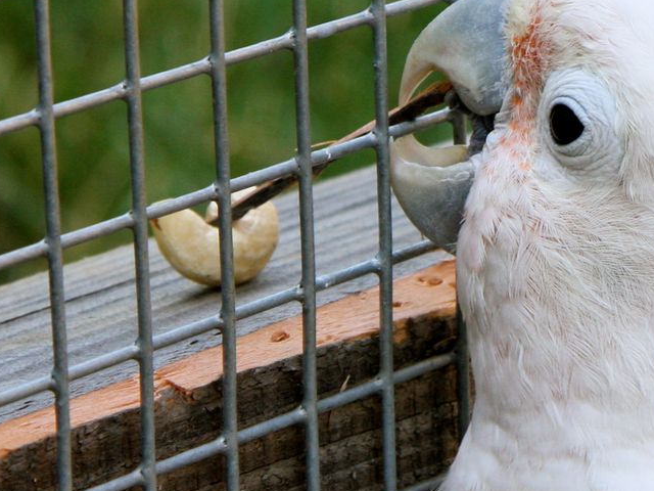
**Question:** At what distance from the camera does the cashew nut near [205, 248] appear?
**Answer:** ~33.4 centimetres

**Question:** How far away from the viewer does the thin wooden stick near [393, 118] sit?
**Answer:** ~31.9 centimetres

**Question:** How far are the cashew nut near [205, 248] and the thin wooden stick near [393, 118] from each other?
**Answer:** ~3.8 centimetres

